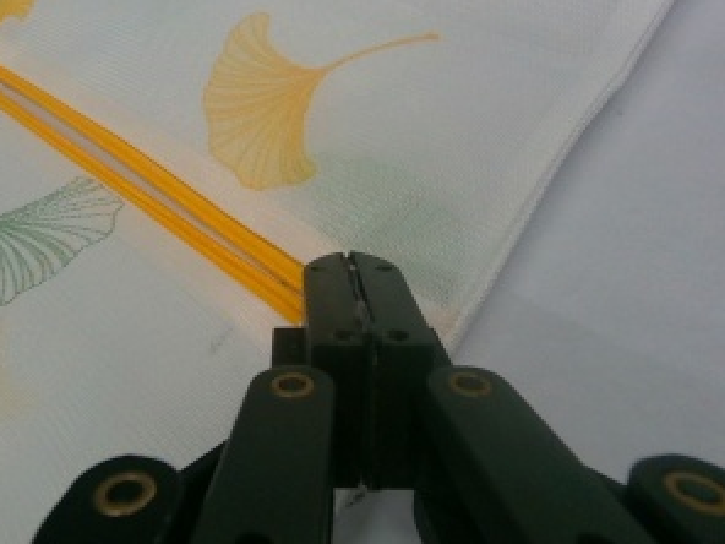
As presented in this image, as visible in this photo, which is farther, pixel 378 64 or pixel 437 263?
pixel 378 64

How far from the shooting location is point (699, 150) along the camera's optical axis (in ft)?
0.363

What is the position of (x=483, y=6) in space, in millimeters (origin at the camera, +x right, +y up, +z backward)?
(29, 65, -133)

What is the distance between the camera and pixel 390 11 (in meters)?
0.139

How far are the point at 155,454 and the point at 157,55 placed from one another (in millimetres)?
116

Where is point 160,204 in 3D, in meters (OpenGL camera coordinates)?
(-0.052, 0.017, -0.133)

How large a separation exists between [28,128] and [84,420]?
0.320 ft

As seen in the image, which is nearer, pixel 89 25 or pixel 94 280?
pixel 94 280

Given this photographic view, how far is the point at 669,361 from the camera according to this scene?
0.098 metres

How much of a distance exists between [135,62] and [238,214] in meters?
0.069

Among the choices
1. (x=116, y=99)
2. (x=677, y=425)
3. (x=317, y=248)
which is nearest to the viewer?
(x=677, y=425)

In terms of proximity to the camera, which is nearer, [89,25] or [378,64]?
[378,64]

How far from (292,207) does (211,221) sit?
0.069 feet

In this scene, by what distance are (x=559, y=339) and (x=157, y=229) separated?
0.095m

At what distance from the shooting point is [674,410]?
0.311ft

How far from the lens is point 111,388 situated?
117 mm

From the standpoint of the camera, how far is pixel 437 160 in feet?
0.392

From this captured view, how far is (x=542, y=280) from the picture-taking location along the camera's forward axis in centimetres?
10.6

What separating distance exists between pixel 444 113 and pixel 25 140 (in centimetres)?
12.6

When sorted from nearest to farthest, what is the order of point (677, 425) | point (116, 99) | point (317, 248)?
point (677, 425)
point (317, 248)
point (116, 99)

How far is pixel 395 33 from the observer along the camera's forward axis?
0.136 m

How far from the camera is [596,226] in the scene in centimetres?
10.8

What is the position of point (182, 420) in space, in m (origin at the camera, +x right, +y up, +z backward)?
(-0.035, -0.029, -0.101)
